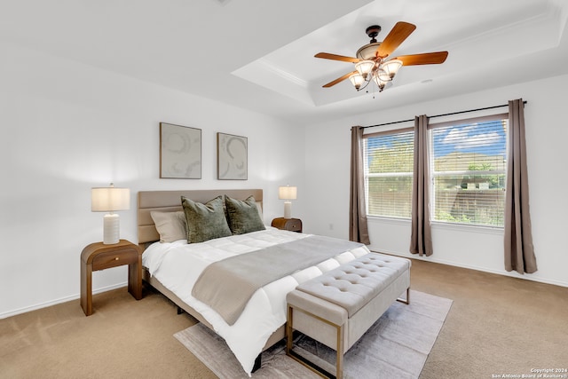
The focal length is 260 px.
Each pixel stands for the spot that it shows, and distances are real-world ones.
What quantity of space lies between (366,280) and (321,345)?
0.60m

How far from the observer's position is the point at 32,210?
8.26 feet

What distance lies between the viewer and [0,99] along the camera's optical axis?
7.73ft

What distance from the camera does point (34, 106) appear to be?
253 cm

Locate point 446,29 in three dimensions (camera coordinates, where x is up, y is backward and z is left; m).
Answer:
(1.63, -2.65, -1.66)

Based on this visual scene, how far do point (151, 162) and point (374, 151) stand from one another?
3700mm

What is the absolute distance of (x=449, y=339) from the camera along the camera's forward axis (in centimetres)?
207

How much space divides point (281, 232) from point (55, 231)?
252cm

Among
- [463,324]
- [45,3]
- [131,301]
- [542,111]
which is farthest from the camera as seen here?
[542,111]

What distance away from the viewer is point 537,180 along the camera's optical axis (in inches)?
129

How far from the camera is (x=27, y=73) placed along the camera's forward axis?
2488 millimetres

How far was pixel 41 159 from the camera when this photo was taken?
2561 millimetres

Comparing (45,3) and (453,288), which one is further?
(453,288)

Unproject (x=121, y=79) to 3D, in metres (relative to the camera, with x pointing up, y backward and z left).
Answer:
(1.29, -3.04, 1.91)

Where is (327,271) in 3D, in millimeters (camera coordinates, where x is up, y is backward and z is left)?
(-731, -2328, -386)

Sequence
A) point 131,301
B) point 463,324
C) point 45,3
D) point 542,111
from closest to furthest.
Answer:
point 45,3, point 463,324, point 131,301, point 542,111

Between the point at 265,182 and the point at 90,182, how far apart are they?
2.65m

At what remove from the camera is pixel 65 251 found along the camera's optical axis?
2.71 m

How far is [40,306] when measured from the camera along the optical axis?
8.41ft

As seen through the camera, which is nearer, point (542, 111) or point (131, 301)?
point (131, 301)

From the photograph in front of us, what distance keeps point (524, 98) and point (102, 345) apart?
17.2ft

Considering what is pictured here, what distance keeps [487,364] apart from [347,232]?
328 centimetres

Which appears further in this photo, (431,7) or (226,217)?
(226,217)
